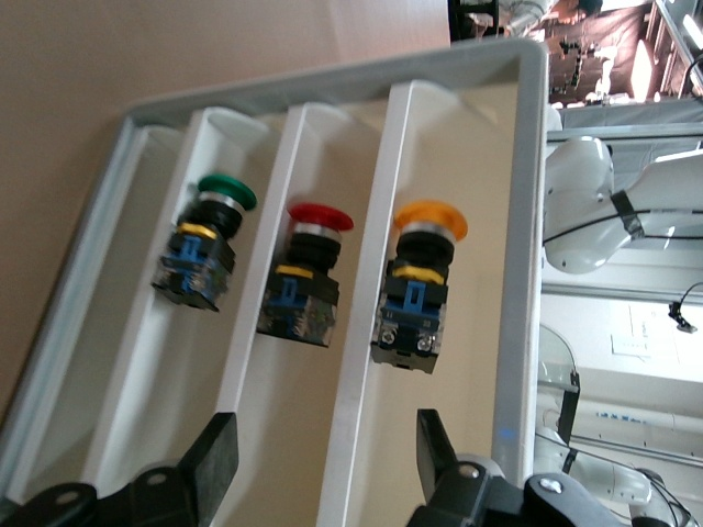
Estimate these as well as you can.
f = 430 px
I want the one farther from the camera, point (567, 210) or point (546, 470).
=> Point (546, 470)
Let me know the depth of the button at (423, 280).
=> 19.3 cm
